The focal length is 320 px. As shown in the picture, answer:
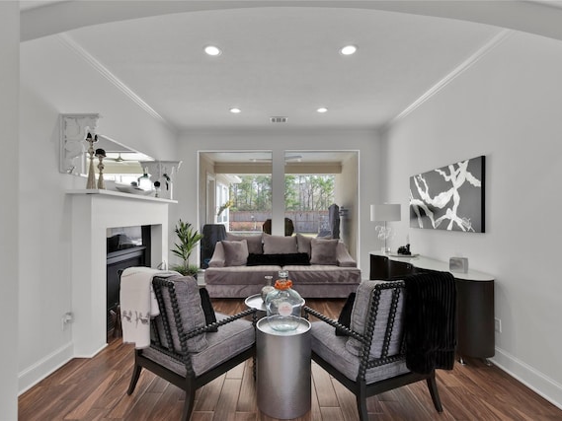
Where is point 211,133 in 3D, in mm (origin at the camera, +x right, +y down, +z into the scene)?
(-1225, -1358, 5617)

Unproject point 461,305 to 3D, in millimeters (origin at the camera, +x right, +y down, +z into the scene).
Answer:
(1478, 778, 2664)

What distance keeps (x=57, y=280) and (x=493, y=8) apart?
345 centimetres

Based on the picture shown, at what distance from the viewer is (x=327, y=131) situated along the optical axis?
5.63 meters

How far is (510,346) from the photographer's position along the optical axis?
256 centimetres

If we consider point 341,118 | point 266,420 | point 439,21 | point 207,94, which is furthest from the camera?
point 341,118

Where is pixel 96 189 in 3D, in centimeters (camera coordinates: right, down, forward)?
(-157, -18, 268)

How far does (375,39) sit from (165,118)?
3.33m

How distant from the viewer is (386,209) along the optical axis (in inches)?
171

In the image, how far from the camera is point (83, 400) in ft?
6.85

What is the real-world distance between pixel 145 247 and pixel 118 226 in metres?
1.13

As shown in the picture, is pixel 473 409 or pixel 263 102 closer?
pixel 473 409

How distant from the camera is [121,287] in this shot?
1976mm

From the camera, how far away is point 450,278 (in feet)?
6.24

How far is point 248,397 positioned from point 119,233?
2244mm

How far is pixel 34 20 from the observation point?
5.57ft

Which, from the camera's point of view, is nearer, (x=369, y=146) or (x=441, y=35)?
(x=441, y=35)

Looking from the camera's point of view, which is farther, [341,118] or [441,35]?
[341,118]

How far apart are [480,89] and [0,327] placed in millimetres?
3619

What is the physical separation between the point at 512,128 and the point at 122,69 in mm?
3569

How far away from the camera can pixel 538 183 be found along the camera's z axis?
2.33 meters

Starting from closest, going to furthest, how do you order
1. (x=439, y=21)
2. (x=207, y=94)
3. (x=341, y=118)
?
(x=439, y=21) < (x=207, y=94) < (x=341, y=118)

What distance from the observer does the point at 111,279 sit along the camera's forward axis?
129 inches
